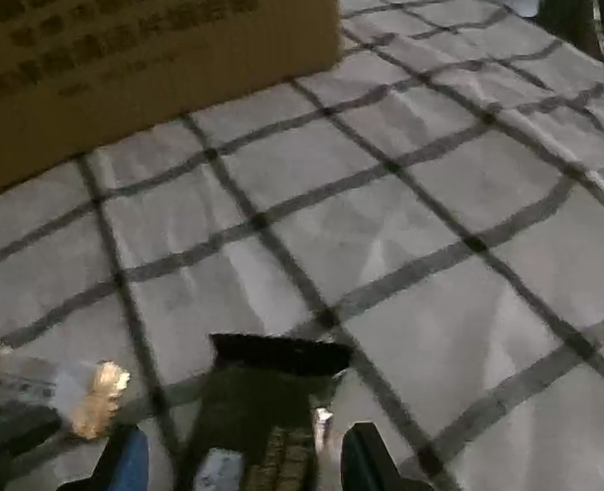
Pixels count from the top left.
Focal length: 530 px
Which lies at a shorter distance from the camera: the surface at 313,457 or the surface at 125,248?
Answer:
Looks like the surface at 313,457.
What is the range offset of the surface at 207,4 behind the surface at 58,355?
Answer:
Estimated 6.2cm.
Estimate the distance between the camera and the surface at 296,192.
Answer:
About 20.8cm from the camera.
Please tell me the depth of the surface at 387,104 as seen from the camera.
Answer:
The camera is 24.8cm from the surface at 387,104.
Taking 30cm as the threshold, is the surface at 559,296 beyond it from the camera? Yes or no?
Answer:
No.
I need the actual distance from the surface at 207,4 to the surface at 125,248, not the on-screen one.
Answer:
11.9cm
